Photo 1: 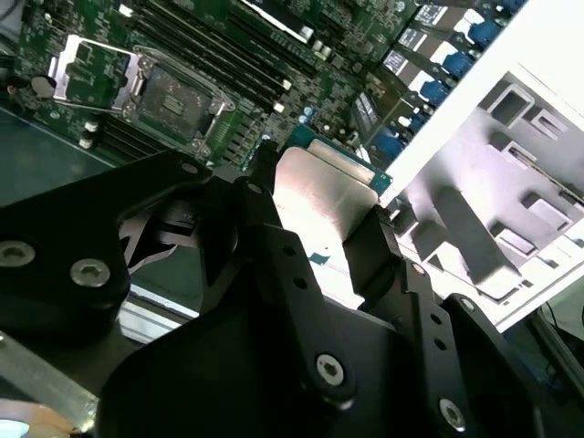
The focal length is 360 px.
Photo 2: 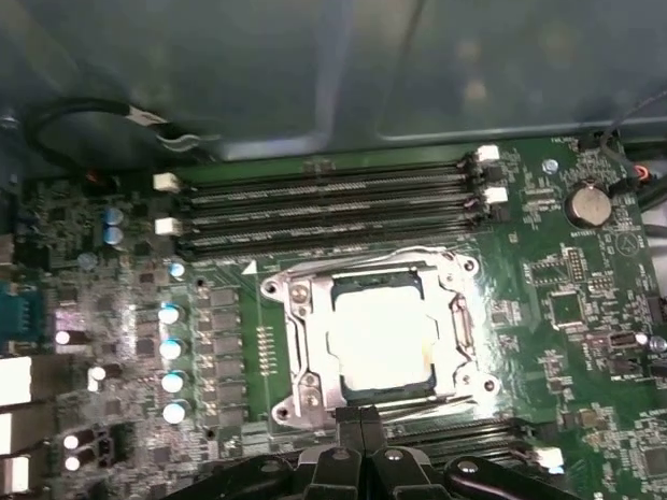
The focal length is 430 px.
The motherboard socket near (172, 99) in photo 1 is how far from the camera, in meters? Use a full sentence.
The motherboard socket near (172, 99) in photo 1 is at a depth of 0.345 m.
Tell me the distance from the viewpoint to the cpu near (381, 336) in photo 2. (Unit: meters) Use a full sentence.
The cpu near (381, 336) in photo 2 has a depth from the camera of 0.188 m.
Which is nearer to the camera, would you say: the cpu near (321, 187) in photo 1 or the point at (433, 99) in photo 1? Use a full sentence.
Checking the cpu near (321, 187) in photo 1 against the point at (433, 99) in photo 1, the one with less depth is the cpu near (321, 187) in photo 1.
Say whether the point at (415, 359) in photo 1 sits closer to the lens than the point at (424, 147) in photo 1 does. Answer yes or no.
Yes
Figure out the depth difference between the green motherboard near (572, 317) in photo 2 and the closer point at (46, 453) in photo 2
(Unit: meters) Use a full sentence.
Subtracting the depth of the point at (46, 453) in photo 2 from that of the green motherboard near (572, 317) in photo 2 gives 0.030 m.
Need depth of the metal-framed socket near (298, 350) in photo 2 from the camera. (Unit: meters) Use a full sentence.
Relative to the camera, the metal-framed socket near (298, 350) in photo 2 sits at a depth of 0.189 m.
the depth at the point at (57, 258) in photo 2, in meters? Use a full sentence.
The point at (57, 258) in photo 2 has a depth from the camera of 0.192 m.
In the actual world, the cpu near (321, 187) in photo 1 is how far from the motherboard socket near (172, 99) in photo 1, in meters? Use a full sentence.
The cpu near (321, 187) in photo 1 and the motherboard socket near (172, 99) in photo 1 sit about 0.259 m from each other.
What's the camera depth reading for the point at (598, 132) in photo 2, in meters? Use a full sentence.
The point at (598, 132) in photo 2 has a depth from the camera of 0.217 m.
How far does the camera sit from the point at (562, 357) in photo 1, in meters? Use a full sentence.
The point at (562, 357) in photo 1 has a depth from the camera of 1.155 m.
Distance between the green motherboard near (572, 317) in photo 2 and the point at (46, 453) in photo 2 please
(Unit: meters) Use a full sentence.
Measured in 3D, the distance from the green motherboard near (572, 317) in photo 2 to the point at (46, 453) in photo 2 is 0.242 m.
